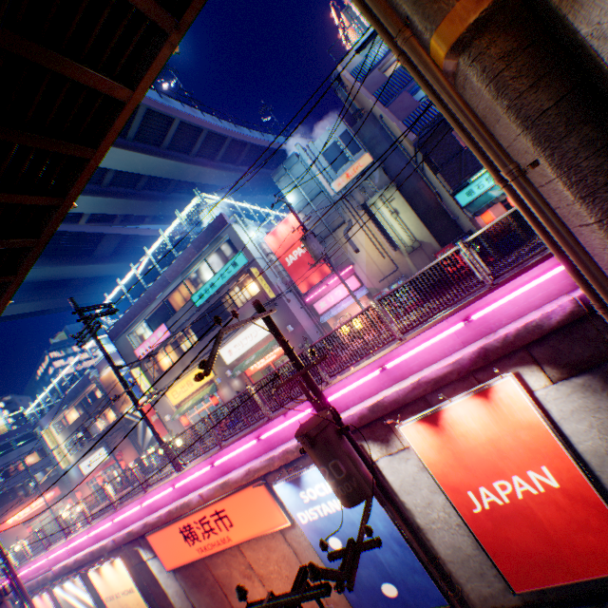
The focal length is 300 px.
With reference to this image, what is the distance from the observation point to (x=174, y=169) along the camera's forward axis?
29.8 meters

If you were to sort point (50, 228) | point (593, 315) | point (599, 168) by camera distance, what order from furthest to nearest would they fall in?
point (50, 228) > point (593, 315) > point (599, 168)

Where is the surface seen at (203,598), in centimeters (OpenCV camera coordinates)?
(-384, 1127, 1166)

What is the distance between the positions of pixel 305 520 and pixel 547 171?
958 cm

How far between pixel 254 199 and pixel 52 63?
43.3 meters

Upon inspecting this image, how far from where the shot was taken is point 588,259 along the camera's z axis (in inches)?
170

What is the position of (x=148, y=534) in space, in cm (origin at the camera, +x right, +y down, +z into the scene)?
(-613, 909, 1200)

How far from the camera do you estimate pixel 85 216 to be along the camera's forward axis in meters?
30.0

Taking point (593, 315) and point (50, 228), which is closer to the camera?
point (593, 315)

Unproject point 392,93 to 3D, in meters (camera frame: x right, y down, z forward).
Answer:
(5.06, -11.98, 17.31)

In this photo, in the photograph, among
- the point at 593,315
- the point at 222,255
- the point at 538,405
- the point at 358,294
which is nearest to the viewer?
the point at 593,315

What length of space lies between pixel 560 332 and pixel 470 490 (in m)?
3.91

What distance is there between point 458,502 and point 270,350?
15001 millimetres

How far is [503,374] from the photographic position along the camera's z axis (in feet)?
20.3

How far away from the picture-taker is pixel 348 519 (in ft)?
26.2

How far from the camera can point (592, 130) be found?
3842mm

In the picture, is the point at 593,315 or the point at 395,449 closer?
the point at 593,315

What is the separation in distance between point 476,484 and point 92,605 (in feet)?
57.2

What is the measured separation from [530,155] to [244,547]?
13241 millimetres

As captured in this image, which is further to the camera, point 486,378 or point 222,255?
point 222,255

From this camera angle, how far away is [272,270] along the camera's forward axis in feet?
70.4

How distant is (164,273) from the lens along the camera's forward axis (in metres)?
23.8

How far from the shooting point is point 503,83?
4121 mm
